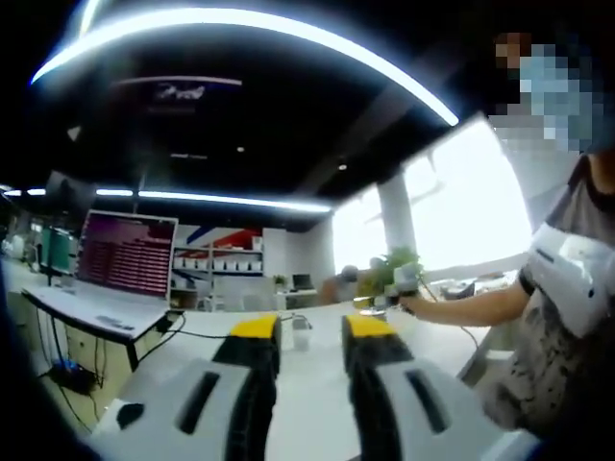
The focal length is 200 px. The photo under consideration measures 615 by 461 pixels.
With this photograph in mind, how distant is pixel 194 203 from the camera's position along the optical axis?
4.327 meters

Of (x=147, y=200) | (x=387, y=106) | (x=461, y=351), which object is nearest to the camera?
(x=461, y=351)

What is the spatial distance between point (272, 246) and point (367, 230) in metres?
2.986

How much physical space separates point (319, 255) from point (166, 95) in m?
5.283

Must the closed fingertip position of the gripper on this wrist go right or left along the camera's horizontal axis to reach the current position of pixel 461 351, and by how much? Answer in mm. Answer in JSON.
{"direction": "right", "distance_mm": 330}

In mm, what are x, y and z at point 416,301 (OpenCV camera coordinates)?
(257, 176, 423)

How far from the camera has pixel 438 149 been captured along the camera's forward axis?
2372 mm

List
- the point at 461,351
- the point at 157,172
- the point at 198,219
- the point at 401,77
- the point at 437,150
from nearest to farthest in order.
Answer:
the point at 461,351 → the point at 401,77 → the point at 437,150 → the point at 157,172 → the point at 198,219

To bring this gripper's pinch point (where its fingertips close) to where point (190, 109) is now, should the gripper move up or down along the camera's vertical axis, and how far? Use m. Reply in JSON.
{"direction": "up", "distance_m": 0.416}

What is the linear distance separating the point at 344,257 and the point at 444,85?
3833 mm

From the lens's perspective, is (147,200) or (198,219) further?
(198,219)

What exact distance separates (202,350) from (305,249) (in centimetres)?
579.0

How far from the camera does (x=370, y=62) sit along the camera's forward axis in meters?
1.195

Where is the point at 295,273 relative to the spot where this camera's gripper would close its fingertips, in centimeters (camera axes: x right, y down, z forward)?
(-47.5, 122.5, 559.9)

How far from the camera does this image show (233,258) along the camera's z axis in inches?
199.87

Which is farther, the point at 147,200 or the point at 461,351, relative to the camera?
the point at 147,200

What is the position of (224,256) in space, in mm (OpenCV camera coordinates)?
(-2342, 741, 4988)

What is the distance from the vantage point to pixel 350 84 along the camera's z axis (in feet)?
6.096

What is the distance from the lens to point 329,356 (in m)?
0.436

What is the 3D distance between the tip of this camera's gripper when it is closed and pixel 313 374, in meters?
0.331

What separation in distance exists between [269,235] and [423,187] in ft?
14.486

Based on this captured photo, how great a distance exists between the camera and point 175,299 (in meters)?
3.955

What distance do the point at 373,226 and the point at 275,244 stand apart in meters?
3.131

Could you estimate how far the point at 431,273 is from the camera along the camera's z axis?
7.929ft

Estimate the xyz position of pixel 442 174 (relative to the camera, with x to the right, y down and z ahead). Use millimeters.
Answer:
(1855, -780, 2344)

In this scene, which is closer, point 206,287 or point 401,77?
point 401,77

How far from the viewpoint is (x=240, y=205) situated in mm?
4731
